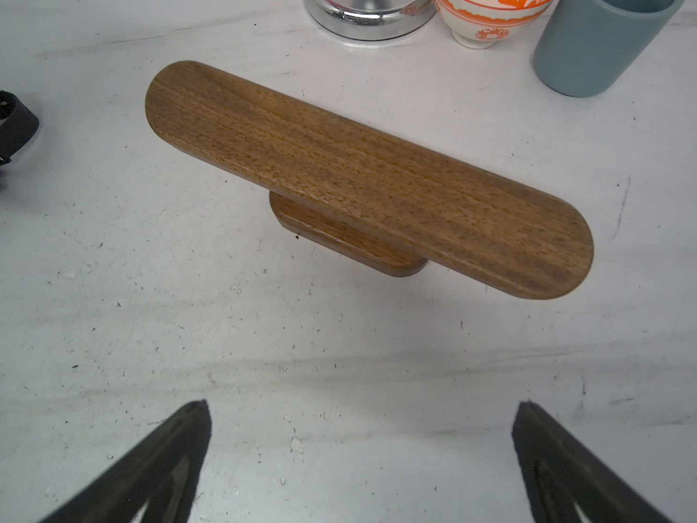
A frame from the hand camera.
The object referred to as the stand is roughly 9.9 inches long.
